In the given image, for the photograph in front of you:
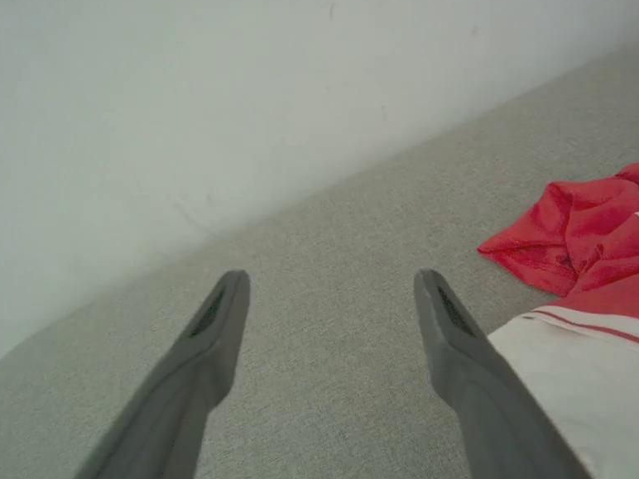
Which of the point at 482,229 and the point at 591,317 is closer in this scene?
the point at 591,317

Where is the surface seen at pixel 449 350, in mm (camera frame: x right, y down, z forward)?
(24, 21, 76)

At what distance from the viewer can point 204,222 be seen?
1.714 feet

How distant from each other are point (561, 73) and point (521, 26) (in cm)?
11.1

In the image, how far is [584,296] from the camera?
182mm

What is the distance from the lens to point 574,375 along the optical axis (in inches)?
6.08

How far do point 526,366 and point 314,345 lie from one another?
141 mm

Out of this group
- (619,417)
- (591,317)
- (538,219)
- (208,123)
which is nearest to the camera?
(619,417)

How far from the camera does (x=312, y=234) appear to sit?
0.36 meters

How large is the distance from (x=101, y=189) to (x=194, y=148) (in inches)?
4.31

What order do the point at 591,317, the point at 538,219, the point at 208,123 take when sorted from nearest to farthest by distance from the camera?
the point at 591,317 < the point at 538,219 < the point at 208,123

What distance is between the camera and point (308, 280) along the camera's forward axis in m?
0.32

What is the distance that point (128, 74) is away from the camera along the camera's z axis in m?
0.38

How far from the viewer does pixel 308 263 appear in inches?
13.16

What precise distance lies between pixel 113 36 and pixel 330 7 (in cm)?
20.0

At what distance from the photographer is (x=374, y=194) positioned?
0.37 m

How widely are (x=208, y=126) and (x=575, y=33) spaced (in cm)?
47.1

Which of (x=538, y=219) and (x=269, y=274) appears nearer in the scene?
(x=538, y=219)

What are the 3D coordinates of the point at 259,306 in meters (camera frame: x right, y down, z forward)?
(-0.046, 0.052, 0.321)

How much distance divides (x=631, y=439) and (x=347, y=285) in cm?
19.1

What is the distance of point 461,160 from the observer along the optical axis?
0.36 m

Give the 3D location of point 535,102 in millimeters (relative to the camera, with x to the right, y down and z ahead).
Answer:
(213, -134, 383)

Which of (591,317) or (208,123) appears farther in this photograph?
(208,123)
